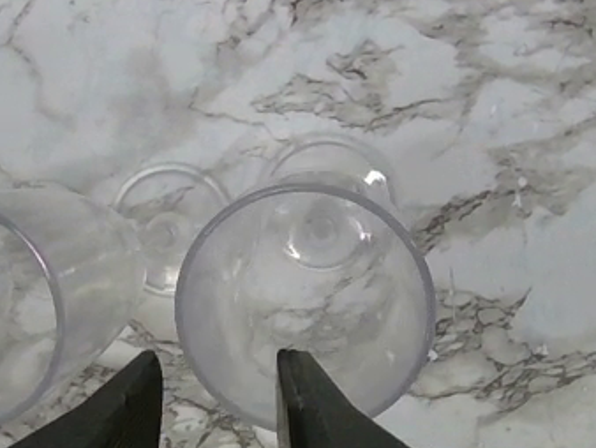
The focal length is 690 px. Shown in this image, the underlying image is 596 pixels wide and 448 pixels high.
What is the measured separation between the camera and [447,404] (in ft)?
1.16

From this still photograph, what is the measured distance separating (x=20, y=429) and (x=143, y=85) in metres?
0.20

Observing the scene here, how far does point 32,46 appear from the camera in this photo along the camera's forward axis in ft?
1.16

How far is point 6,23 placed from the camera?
354 mm

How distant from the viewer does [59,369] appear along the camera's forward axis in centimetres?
15.0

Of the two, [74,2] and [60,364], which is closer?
[60,364]

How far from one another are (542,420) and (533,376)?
24 mm

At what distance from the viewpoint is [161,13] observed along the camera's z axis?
348 millimetres

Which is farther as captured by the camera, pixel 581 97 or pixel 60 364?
pixel 581 97

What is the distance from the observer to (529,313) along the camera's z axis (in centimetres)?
34.7

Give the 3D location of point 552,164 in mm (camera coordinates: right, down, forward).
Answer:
(121, -28, 341)

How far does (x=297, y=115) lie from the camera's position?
34.7 cm

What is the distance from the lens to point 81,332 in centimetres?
16.4

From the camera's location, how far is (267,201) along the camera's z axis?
348 mm

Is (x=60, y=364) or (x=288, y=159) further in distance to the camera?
(x=288, y=159)

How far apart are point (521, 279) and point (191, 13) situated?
209mm

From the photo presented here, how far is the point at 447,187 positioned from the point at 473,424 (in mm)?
121

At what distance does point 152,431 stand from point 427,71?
25.5cm

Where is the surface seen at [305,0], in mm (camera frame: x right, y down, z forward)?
(3, -107, 343)

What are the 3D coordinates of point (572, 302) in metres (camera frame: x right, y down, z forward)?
(0.134, 0.039, 0.345)

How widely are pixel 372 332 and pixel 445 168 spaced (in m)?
0.09
